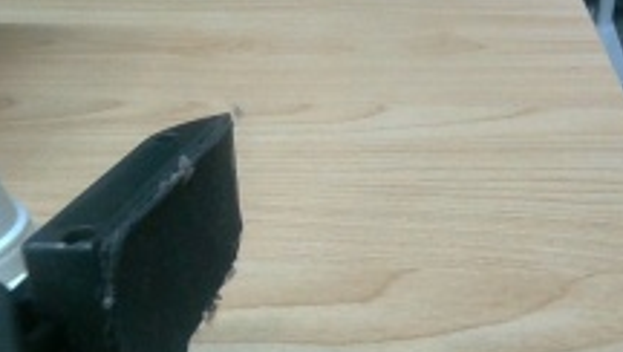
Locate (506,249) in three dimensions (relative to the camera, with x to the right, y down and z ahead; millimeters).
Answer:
(62, 23, 194)

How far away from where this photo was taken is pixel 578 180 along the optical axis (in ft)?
0.716

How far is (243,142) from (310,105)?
0.037 meters

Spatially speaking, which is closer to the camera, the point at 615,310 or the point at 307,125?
the point at 615,310

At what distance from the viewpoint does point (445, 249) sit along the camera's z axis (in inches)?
7.78

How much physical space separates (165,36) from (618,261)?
26.3 cm

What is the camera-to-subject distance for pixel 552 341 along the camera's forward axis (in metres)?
0.165

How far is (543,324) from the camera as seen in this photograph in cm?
17.0

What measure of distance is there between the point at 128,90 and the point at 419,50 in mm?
141

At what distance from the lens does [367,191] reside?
226 millimetres

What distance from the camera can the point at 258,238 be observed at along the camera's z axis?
213 mm

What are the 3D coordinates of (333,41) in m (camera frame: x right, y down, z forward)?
(0.012, -0.072, 0.333)

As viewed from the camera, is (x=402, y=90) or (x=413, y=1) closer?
(x=402, y=90)

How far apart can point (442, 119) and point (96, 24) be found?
226 mm

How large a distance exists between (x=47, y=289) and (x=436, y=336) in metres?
0.123

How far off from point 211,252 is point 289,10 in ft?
0.982

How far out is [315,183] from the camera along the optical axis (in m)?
0.233

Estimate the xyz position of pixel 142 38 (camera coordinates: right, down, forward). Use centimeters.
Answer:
(-8.9, -7.5, 35.4)

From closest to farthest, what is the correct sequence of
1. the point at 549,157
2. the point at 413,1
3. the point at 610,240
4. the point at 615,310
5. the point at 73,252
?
the point at 73,252 < the point at 615,310 < the point at 610,240 < the point at 549,157 < the point at 413,1

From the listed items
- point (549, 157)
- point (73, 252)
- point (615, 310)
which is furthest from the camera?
point (549, 157)

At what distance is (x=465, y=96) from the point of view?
27.4 cm

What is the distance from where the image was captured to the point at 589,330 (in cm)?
16.6

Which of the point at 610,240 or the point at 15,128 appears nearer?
the point at 610,240
